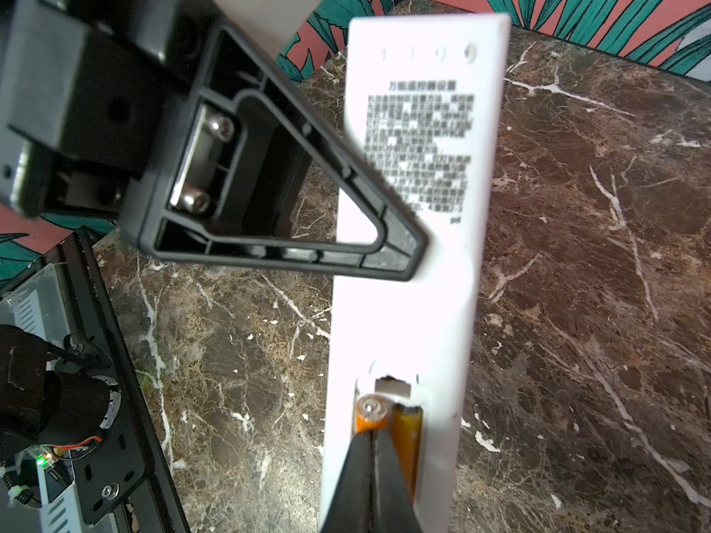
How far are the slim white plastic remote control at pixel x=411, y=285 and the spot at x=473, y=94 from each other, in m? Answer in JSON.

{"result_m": 0.055}

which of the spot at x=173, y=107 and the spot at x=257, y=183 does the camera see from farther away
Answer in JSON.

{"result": "spot at x=257, y=183"}

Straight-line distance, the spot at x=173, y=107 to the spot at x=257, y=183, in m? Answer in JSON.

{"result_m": 0.031}

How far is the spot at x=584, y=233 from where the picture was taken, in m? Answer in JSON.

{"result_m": 0.300}

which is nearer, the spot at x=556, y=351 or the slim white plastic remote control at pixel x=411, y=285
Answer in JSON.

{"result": "slim white plastic remote control at pixel x=411, y=285"}

